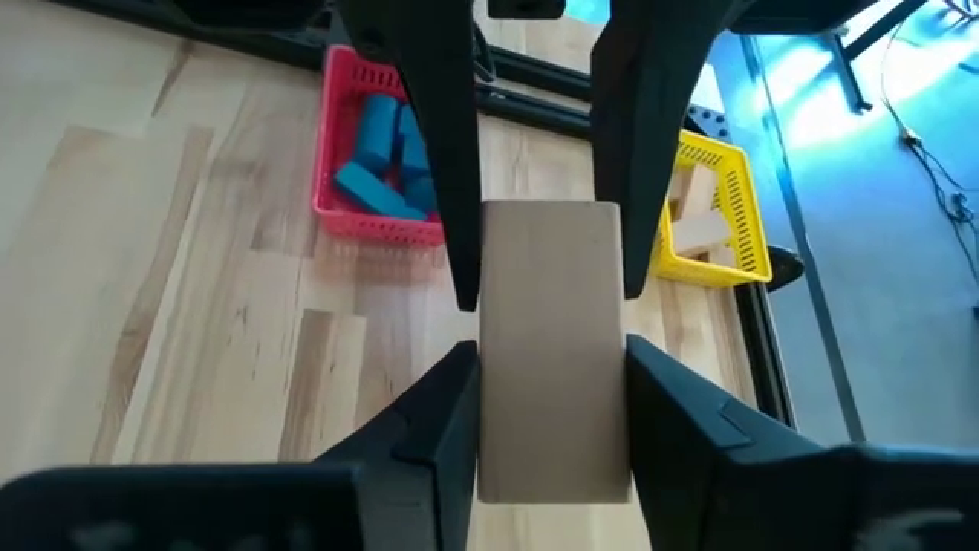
i want the plain tan wooden block seen at (552, 420) where the yellow bin seen at (701, 150) is. how far left/right, up/down and forward/back in camera terms? [cm]

right by 19.7 cm, up by 15.8 cm, forward by 41.1 cm

Is the plain tan wooden block seen at (552, 420) less than 5.6 cm wide? Reply YES or NO.

YES

